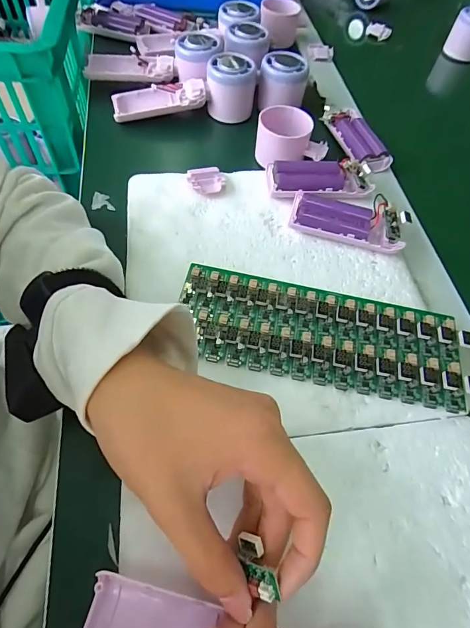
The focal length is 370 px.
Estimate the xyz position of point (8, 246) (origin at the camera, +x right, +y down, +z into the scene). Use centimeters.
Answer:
(-14.8, -4.4, 24.8)

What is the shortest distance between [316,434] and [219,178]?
254mm

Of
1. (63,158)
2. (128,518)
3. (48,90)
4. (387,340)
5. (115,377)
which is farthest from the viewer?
(63,158)

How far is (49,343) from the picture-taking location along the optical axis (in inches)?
8.42

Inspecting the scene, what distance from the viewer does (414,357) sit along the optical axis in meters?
0.28

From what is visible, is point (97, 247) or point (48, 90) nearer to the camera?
point (97, 247)

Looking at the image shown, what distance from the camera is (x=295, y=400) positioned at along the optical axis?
0.27 metres

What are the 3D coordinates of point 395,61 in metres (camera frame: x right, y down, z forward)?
(0.271, -0.425, 0.632)

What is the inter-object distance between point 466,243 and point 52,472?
68.5 centimetres

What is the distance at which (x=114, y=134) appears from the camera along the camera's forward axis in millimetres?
505

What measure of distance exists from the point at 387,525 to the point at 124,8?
27.64 inches

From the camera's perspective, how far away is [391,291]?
32.0 centimetres

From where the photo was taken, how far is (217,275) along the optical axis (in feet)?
1.00

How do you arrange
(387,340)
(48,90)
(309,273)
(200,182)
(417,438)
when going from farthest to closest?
(48,90) → (200,182) → (309,273) → (387,340) → (417,438)

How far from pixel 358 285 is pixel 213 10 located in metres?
0.55

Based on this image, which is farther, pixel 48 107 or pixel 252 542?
pixel 48 107

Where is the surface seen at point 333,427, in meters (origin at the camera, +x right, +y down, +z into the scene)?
(0.069, 0.080, 0.261)

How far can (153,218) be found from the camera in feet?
1.16

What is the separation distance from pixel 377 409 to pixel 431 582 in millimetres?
102

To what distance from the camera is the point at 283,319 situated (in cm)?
29.4

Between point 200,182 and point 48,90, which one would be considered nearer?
point 200,182

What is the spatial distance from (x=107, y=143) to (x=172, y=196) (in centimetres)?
21.9

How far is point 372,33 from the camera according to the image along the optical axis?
2.000 feet
